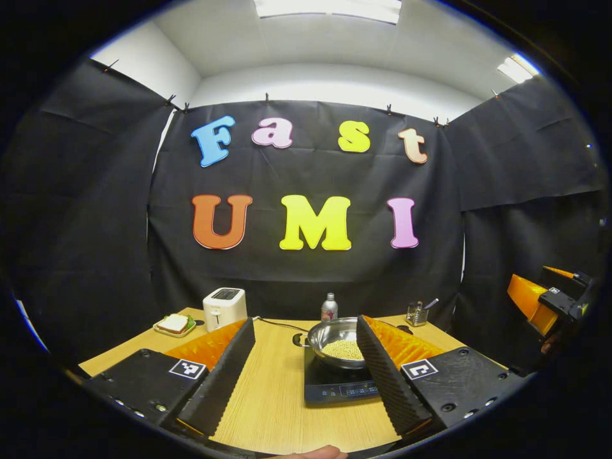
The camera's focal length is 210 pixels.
Q: Which sits in front relative to the camera, pixel (259, 317) or the cooktop @ (338, 386)?
A: The cooktop @ (338, 386).
Q: Which sits in front relative to the camera, the pot @ (338, 341) or pixel (478, 304)?
A: The pot @ (338, 341).
Q: Which sits in front relative to the camera, pixel (412, 234) or pixel (342, 370)?
A: Pixel (342, 370).
Q: Quick one: depth of pixel (431, 244)?
A: ~91.8 centimetres.
Q: Can you tell how far pixel (467, 129) is from the camera?
A: ~86.5 centimetres.
Q: depth from camera for pixel (255, 131)
A: ~94.7 centimetres.
